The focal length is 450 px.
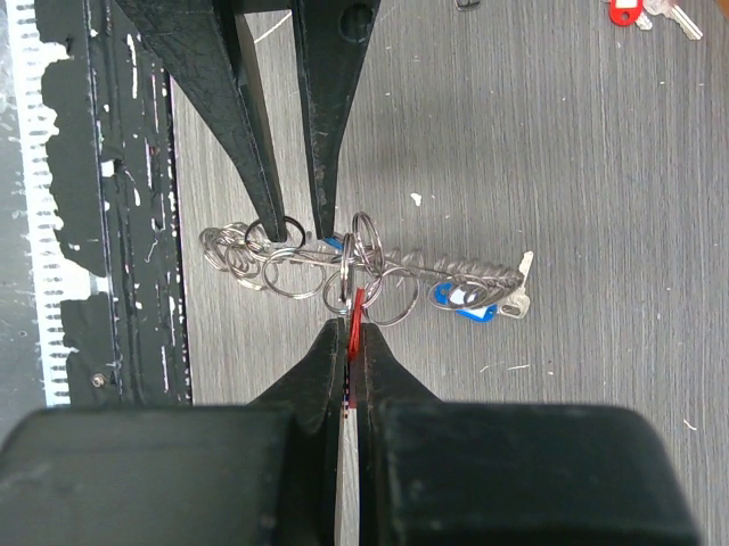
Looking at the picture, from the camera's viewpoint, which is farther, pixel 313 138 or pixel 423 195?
pixel 423 195

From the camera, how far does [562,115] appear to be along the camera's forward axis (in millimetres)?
335

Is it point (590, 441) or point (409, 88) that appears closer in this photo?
point (590, 441)

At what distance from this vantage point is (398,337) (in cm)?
35.6

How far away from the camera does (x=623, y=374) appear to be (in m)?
0.34

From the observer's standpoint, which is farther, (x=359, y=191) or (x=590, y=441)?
(x=359, y=191)

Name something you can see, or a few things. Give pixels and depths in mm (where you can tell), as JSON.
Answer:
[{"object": "red tag", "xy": [357, 309]}, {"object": "keyring", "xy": [368, 243]}, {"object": "blue-tagged key", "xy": [469, 298], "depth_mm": 345}]

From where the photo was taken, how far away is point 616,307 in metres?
0.34

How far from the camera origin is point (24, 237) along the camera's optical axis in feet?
1.22

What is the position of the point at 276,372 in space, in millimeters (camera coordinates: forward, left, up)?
(366, 67, -77)

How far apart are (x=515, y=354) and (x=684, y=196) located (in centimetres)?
17.2

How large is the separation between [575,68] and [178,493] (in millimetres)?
388

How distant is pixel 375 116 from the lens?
34.6 centimetres

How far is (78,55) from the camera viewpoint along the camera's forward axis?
358mm

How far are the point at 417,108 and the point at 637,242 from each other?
0.644 feet

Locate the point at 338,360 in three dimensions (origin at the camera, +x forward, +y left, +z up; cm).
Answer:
(11.4, 0.5, -2.1)

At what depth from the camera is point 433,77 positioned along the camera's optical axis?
13.40 inches

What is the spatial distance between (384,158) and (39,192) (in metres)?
0.29
